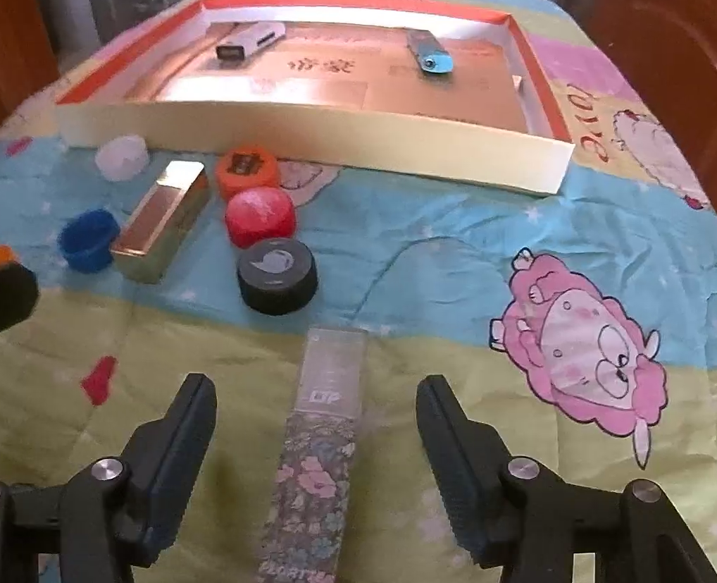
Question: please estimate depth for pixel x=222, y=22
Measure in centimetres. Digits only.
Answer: 35.6

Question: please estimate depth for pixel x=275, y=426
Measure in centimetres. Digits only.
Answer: 13.1

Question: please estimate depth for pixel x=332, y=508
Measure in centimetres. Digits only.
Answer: 10.0

